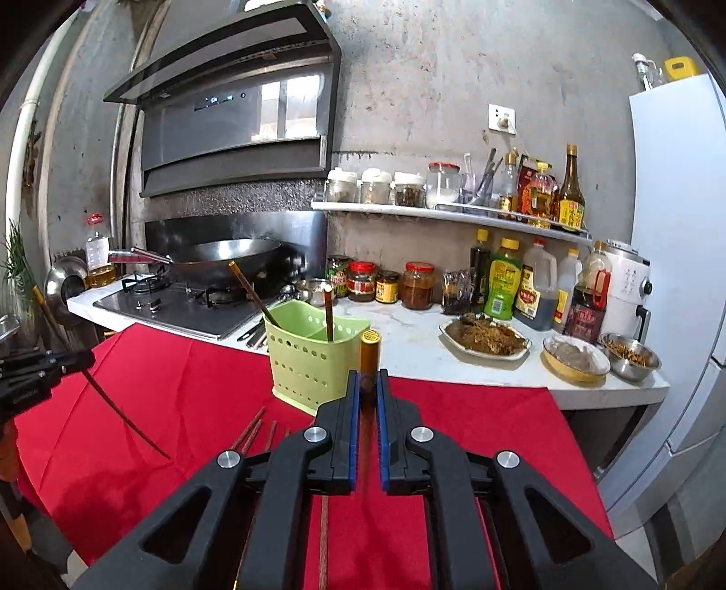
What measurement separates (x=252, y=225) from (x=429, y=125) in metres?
0.672

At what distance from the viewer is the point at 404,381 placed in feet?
1.560

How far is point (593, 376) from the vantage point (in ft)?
1.406

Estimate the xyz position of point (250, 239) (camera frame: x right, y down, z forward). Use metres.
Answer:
(-0.401, -0.244, 0.890)

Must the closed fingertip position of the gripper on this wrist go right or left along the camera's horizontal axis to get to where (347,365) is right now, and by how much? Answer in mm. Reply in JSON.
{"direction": "left", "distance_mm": 24}

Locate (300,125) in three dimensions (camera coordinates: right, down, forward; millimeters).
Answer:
(-198, -563, 698)

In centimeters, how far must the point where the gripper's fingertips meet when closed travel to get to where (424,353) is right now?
46.9

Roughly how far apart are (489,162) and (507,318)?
45.8 cm

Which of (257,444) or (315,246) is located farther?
(315,246)

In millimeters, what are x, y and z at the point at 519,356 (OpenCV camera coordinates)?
(321, 95, 516)

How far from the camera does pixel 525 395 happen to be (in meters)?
0.427

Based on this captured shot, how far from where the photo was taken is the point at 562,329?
685mm

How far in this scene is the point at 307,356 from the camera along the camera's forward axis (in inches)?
13.76

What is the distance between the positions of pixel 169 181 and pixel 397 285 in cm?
100.7

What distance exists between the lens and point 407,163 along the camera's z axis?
746 mm

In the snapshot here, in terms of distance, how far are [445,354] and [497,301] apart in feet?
1.043

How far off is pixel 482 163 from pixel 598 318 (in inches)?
20.43

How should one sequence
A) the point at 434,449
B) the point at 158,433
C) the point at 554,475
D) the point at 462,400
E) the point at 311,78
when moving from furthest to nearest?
the point at 311,78 → the point at 462,400 → the point at 158,433 → the point at 554,475 → the point at 434,449

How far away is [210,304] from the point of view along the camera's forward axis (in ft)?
2.297

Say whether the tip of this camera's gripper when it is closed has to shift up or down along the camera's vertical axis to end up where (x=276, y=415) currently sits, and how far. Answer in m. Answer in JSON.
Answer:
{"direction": "down", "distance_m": 0.117}

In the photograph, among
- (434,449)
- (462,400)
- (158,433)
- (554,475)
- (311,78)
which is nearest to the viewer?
(434,449)

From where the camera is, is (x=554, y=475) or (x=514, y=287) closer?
(x=554, y=475)

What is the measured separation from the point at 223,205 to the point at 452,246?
81.9 cm

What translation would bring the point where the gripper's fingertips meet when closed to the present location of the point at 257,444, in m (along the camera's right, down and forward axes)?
(-0.143, 0.139, 0.189)

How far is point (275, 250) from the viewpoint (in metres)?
0.730

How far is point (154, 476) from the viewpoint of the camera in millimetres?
225

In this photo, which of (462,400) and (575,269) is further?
(575,269)
